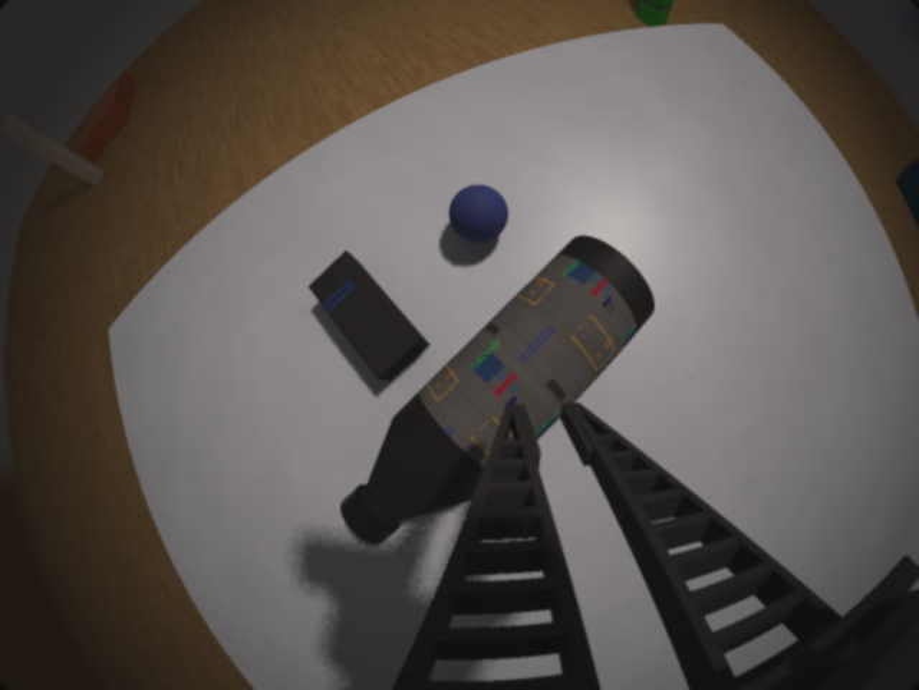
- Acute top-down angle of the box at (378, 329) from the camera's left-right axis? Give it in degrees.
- ~49 deg
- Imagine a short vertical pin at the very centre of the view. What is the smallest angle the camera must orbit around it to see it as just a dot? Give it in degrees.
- ~10 deg
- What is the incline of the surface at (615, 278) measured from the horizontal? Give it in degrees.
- ~3 deg
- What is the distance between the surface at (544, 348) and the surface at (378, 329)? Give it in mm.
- ~89 millimetres
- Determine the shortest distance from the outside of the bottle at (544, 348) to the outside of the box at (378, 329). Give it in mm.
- ~19 millimetres
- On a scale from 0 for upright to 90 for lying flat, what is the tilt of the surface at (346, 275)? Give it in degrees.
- ~90 deg
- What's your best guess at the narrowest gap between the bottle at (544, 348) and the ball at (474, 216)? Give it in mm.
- ~34 millimetres
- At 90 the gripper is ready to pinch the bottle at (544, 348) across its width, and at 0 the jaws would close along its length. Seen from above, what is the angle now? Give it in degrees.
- ~44 deg
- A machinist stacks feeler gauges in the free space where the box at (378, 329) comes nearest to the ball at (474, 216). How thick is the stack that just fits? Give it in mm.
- ~52 millimetres
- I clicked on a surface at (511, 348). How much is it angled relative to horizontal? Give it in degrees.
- ~21 deg
